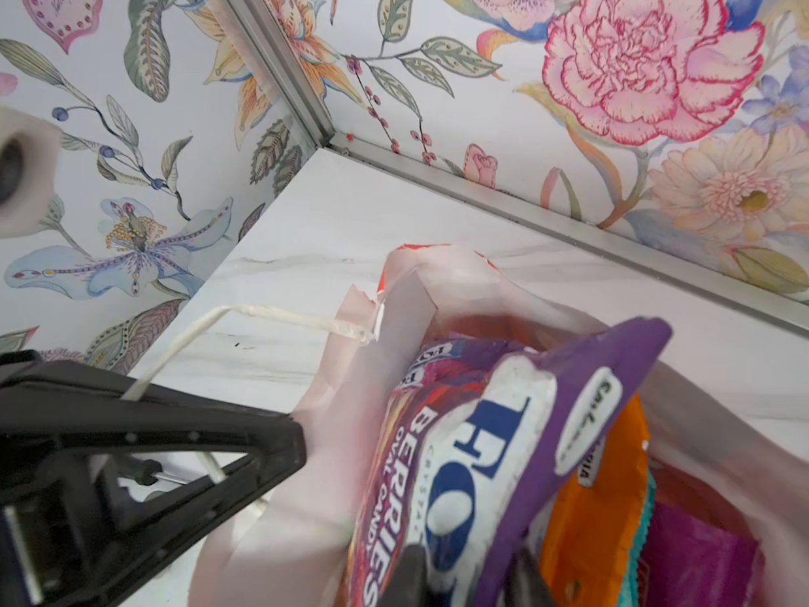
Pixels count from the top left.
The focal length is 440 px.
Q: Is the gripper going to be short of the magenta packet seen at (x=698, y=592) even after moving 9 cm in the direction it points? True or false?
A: false
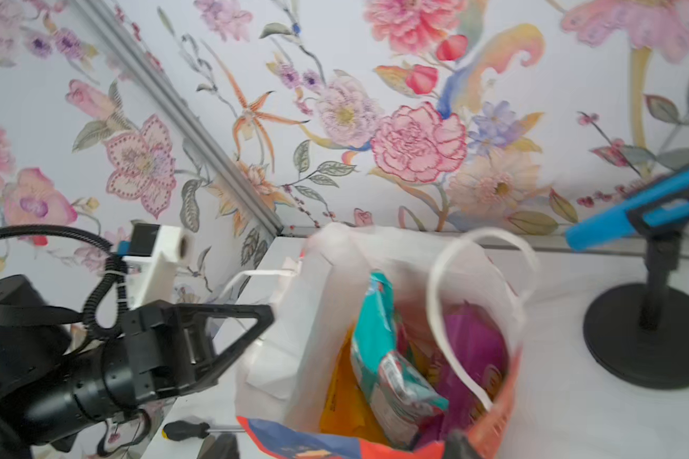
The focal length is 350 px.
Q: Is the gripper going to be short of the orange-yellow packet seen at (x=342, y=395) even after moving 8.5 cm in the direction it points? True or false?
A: true
